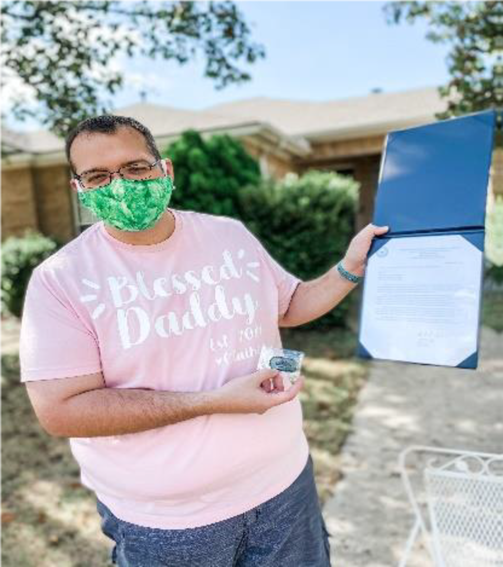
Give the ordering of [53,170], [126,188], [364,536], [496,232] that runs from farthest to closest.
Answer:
[53,170], [496,232], [364,536], [126,188]

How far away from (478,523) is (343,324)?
586cm

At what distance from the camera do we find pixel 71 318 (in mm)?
1411

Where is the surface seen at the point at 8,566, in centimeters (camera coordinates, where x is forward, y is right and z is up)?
(301, -130, -151)

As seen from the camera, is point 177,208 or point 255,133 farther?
point 255,133

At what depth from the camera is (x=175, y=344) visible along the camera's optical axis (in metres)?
1.51

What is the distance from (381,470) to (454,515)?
1.65m

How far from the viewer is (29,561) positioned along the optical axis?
10.00 feet

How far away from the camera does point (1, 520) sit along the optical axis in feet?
11.3

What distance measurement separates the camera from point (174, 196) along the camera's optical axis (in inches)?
279

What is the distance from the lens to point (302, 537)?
1.72 m

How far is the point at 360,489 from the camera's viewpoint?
369cm

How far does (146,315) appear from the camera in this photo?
1.49 meters

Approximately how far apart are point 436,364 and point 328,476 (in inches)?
98.4

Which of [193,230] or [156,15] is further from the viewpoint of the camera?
[156,15]

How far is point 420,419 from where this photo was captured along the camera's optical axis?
4.85m

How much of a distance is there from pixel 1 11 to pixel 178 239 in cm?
433

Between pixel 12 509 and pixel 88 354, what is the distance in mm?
2744

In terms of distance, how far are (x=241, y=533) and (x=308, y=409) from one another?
3.59m

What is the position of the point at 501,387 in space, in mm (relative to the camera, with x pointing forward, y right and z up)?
(5590, 2493, -1038)

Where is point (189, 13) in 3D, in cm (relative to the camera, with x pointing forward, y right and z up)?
(516, -57, 248)

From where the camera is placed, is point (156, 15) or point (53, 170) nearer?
point (156, 15)

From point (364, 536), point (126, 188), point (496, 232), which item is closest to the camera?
point (126, 188)
